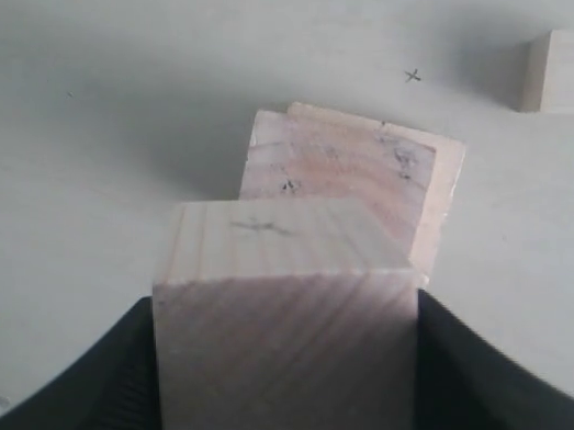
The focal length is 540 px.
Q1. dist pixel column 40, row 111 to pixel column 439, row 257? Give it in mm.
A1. 265 mm

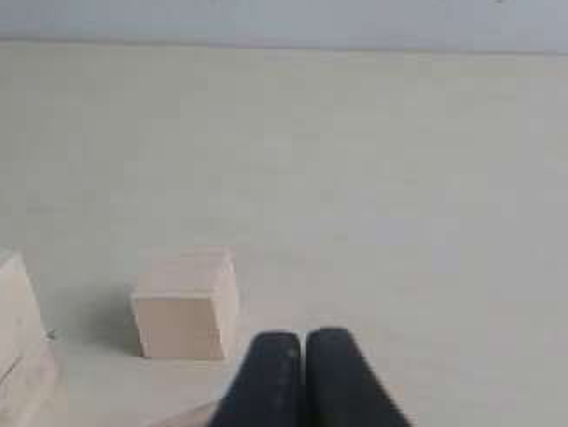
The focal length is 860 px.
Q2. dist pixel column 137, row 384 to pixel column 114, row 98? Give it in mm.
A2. 340 mm

